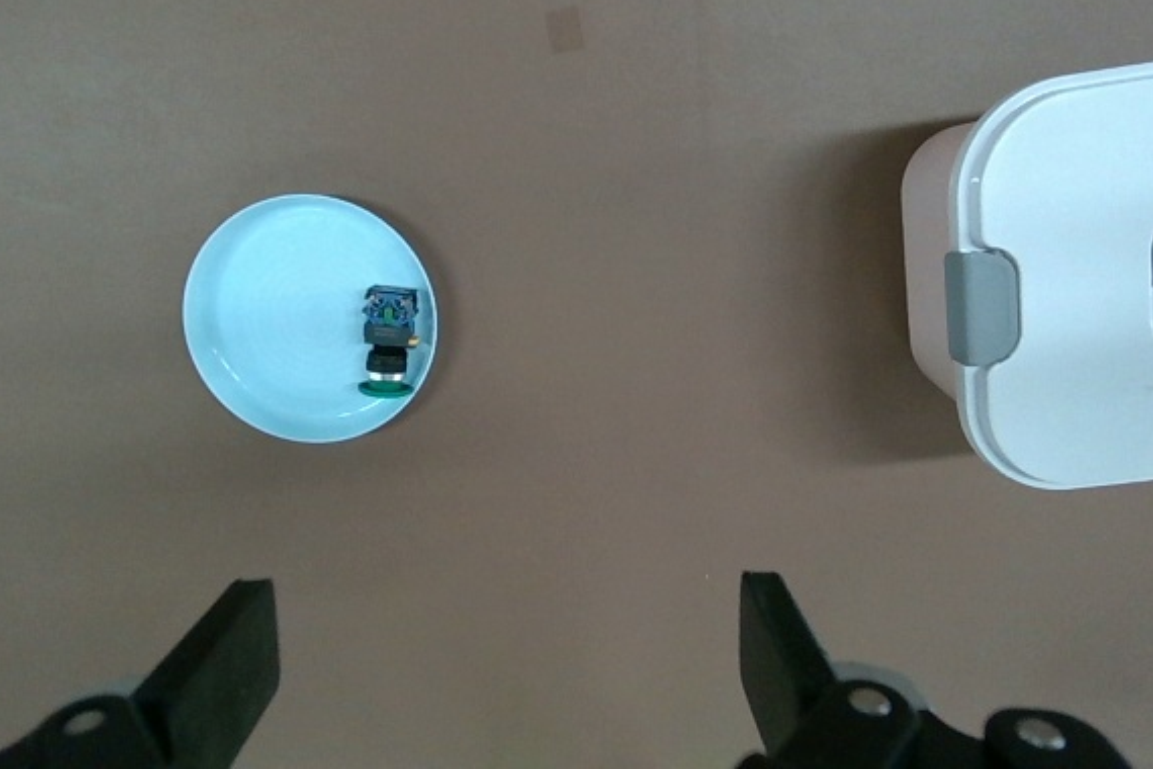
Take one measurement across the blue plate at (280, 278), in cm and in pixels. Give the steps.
Actual size ≈ 18.4 cm
Edge pixels: (310, 195), (310, 442)
Apparent size = 442 - 195 = 247 px
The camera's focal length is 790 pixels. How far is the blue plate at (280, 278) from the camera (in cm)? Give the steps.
Depth = focal length · actual size / apparent size = 790 · 18.4 / 247 = 58.9 cm
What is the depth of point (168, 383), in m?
0.596
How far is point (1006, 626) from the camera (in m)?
0.629
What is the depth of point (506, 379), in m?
0.595
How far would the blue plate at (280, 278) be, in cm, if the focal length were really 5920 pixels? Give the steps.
Depth = focal length · actual size / apparent size = 5920 · 18.4 / 247 = 441.0 cm
